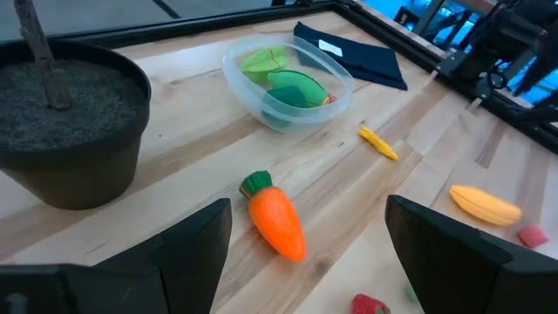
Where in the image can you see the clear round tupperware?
(288, 80)

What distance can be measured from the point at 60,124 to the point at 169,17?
2369 millimetres

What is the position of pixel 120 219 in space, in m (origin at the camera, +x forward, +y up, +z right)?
(0.248, -0.052, -0.142)

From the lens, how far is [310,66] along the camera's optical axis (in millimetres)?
507

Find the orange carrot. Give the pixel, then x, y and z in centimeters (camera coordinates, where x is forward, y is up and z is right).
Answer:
[275,221], at (25.3, -5.5, -0.6)

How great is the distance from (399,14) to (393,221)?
2.64 m

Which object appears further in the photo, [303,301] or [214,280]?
[303,301]

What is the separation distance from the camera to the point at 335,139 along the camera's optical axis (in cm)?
39.9

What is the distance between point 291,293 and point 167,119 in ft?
0.78

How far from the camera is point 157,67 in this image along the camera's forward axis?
1.289 ft

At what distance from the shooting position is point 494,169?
46.2 centimetres

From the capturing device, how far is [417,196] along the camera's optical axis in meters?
0.37

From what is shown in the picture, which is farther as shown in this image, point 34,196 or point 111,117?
point 34,196

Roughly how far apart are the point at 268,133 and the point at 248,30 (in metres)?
0.28

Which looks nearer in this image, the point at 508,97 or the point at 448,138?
the point at 448,138

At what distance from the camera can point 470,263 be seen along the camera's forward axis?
6.5 cm

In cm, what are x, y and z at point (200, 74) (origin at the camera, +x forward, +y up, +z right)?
(41.0, 12.4, -11.8)

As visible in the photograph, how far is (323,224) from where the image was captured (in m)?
0.30

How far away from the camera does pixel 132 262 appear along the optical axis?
2.33 inches
